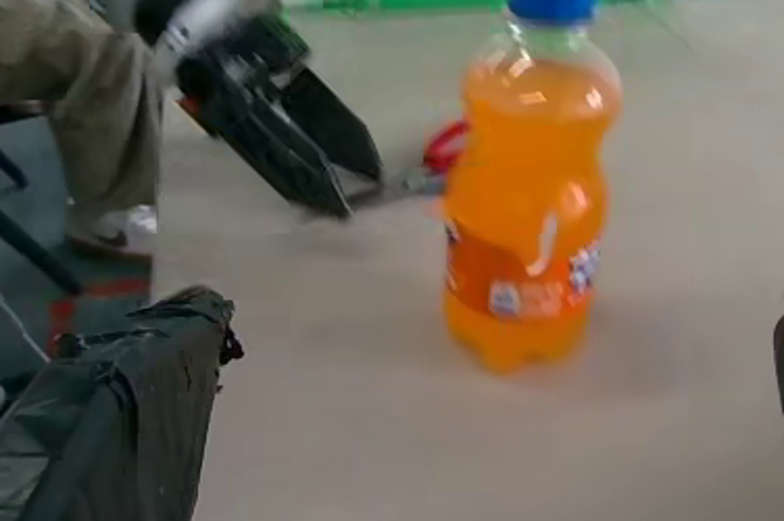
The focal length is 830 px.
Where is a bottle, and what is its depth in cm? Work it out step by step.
Pixel: (532, 174)
Edges: (461, 156), (602, 173)
Span in pixels = √((602 - 461)² + (173 - 156)²) = 142 px
Actual span ≈ 5.2 cm
Depth = focal length · actual span / span in pixels = 830 · 5.2 / 142 = 30.4 cm
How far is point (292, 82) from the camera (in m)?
0.431
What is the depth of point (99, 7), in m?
0.401
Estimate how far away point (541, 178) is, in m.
0.292
